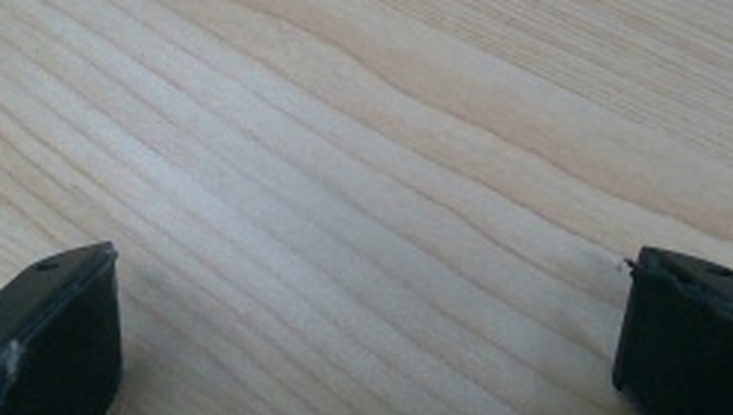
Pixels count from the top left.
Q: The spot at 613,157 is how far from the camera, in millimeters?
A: 131 millimeters.
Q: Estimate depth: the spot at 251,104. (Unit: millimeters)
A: 133 millimeters.
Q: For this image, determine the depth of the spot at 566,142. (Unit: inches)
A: 5 inches.
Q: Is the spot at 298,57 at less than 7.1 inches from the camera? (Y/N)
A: Y.
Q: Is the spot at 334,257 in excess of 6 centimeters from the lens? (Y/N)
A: Y.
